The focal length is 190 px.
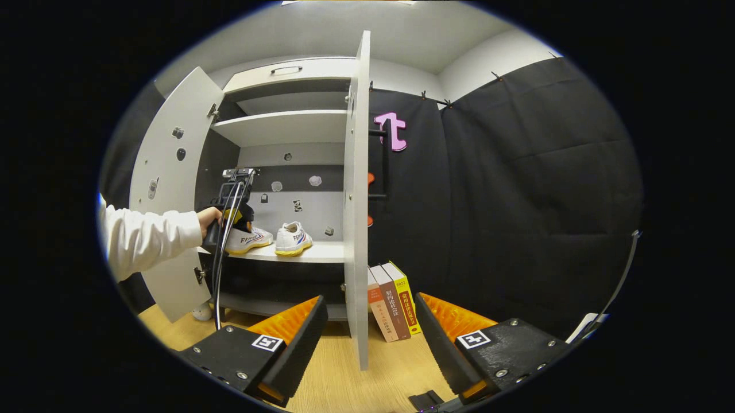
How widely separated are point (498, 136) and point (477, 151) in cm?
16.5

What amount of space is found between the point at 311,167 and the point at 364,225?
618mm

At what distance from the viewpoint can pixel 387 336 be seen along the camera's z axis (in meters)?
0.47

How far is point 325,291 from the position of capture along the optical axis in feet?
1.87

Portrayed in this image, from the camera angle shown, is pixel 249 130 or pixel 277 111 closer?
pixel 249 130

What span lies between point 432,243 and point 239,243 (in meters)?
0.89

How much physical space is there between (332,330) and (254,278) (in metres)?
0.37

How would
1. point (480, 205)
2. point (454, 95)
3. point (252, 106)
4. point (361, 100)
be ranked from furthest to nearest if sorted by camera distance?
point (454, 95) > point (480, 205) > point (252, 106) > point (361, 100)

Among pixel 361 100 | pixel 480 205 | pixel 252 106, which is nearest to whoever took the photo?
pixel 361 100

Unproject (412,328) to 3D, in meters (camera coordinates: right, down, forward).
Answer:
(0.150, 0.453, 0.492)

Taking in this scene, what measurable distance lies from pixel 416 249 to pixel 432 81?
7.197 ft

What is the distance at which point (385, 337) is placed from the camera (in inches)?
18.18

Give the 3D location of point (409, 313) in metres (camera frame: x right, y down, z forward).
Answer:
(0.137, 0.383, 0.507)

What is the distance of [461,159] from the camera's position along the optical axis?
36.34 inches

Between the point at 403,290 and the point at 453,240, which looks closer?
the point at 403,290

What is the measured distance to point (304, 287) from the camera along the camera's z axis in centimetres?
58.3

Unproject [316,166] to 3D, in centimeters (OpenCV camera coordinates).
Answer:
(-21.8, -21.4, 73.0)

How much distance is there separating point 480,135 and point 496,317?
1.07 meters

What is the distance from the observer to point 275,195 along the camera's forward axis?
0.70 m

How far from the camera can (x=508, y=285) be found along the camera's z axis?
1.923 feet

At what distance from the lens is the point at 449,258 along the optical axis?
0.95m

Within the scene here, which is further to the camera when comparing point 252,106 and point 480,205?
point 480,205

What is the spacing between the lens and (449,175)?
98.4 cm
